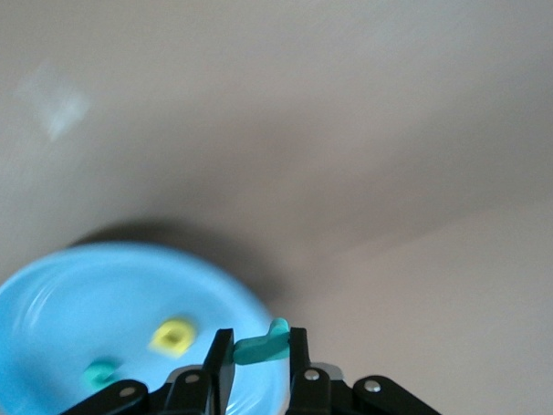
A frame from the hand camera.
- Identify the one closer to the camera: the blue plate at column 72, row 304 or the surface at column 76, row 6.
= surface at column 76, row 6
